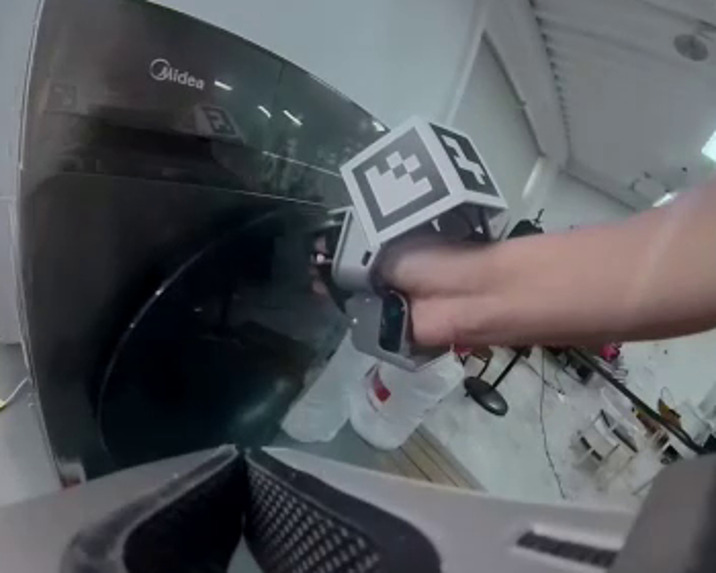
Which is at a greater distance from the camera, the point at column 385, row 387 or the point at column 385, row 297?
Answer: point at column 385, row 387
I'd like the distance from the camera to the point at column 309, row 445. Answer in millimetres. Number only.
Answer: 1036
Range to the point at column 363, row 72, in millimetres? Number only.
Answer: 1362
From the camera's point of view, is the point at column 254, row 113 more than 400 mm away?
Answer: No.
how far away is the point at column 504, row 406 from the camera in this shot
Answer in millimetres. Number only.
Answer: 2448
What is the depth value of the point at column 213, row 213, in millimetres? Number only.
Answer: 269
